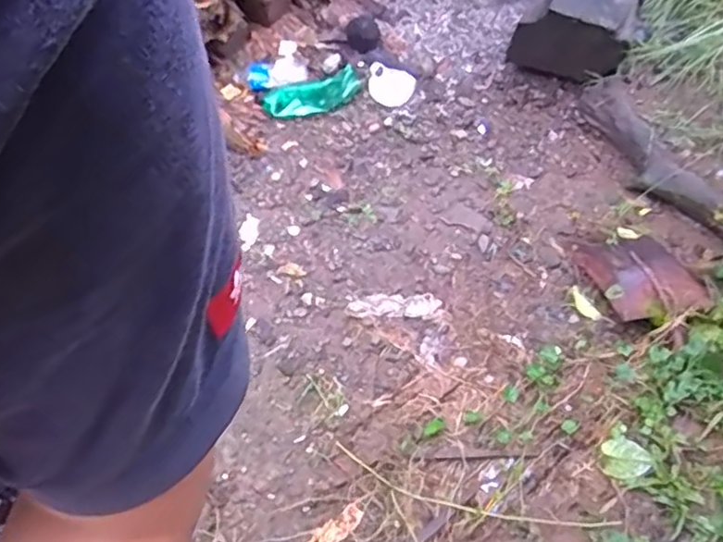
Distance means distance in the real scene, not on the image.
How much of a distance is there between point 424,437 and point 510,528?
0.225 meters

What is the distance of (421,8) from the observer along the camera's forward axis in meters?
2.160

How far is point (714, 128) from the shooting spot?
1600 mm

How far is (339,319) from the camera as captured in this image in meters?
1.454

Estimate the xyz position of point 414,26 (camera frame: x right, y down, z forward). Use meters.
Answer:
(0.174, -0.801, 2.092)

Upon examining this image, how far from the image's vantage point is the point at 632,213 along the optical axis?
156.3cm

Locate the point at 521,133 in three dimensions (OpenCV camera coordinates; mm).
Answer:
(446, -382, 1766)

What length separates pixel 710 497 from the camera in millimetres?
1121

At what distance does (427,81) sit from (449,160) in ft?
1.152

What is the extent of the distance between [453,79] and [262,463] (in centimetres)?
125.2

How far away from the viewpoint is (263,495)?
122.6cm

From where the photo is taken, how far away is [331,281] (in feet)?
4.958

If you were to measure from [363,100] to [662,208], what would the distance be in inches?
34.05

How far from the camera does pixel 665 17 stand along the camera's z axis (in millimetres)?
1807

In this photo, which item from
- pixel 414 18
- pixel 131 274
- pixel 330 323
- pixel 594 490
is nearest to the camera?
pixel 131 274

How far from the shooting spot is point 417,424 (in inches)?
49.64

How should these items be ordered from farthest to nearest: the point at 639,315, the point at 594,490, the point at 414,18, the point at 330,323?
1. the point at 414,18
2. the point at 330,323
3. the point at 639,315
4. the point at 594,490

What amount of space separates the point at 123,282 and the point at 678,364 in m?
1.286

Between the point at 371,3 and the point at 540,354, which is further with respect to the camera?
the point at 371,3

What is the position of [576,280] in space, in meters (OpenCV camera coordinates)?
(0.488, 0.022, 1.437)

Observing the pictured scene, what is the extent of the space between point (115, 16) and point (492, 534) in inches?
47.31

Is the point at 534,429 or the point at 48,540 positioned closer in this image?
the point at 48,540

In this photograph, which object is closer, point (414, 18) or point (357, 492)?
point (357, 492)
